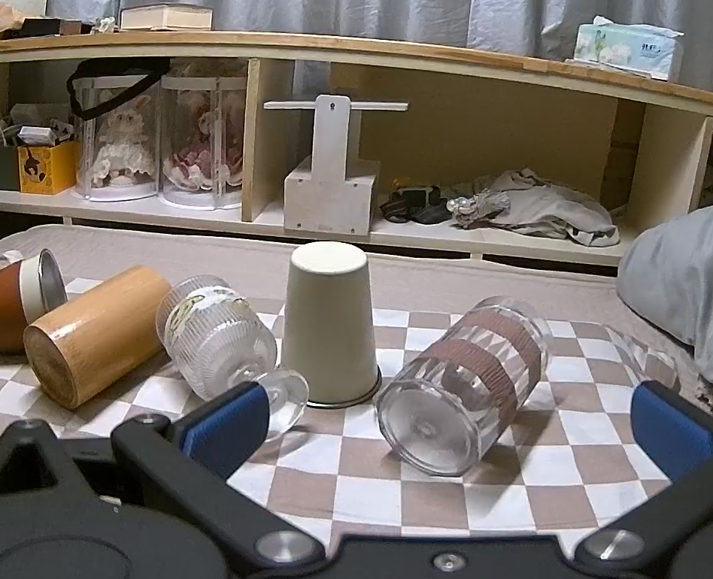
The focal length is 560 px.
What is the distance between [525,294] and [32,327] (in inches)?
23.77

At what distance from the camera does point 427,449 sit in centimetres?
34.3

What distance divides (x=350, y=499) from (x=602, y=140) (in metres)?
0.91

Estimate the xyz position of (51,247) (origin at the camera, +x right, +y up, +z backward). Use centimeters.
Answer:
(-46.7, 5.3, -76.0)

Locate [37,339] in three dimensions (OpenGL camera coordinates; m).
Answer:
(-0.234, -0.040, -0.361)

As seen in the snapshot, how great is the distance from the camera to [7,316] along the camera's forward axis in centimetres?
40.0

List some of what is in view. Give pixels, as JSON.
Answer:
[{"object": "clear banded cup", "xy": [463, 395]}]

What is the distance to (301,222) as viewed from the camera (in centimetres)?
82.5

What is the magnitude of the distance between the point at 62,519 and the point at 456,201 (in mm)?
844

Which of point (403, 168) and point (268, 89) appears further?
point (403, 168)

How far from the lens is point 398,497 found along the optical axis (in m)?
0.33

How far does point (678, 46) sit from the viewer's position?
750 millimetres

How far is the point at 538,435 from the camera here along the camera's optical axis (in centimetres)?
37.7

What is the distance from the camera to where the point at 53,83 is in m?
1.05

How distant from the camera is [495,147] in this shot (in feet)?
3.30

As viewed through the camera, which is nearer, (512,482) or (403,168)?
(512,482)

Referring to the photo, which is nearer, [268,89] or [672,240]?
[672,240]

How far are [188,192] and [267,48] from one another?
285 millimetres
